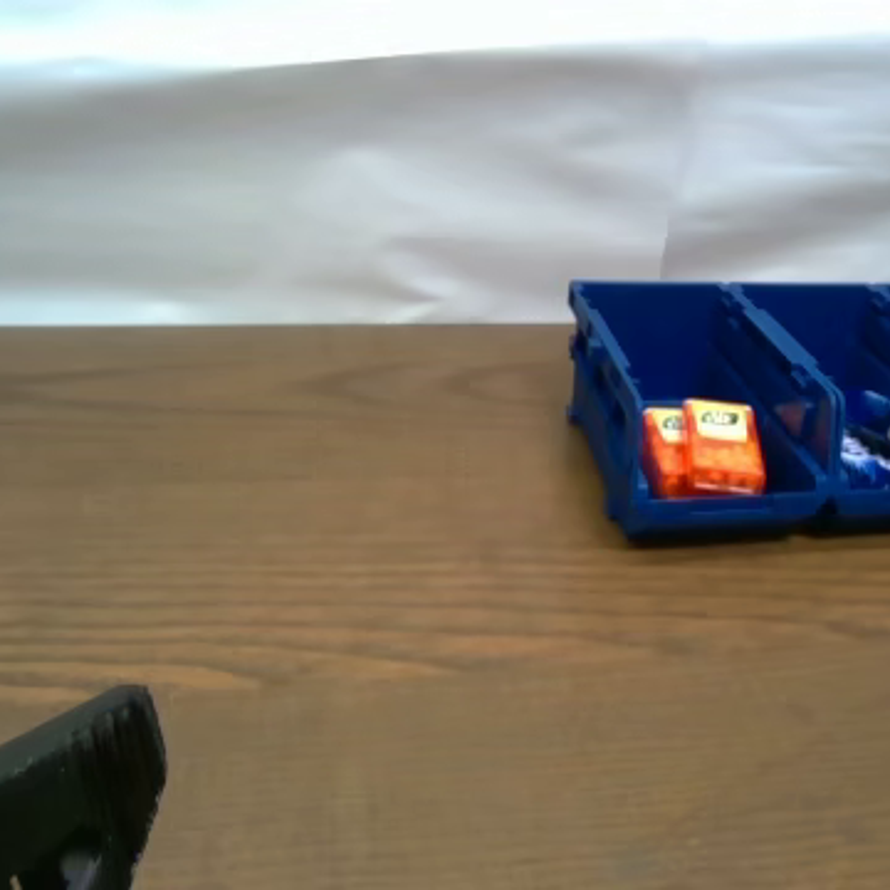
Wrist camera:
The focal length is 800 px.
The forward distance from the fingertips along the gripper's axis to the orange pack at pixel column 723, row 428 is 30.0 cm.
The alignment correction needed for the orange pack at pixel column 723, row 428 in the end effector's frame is 7.7 cm right and 9.8 cm down.
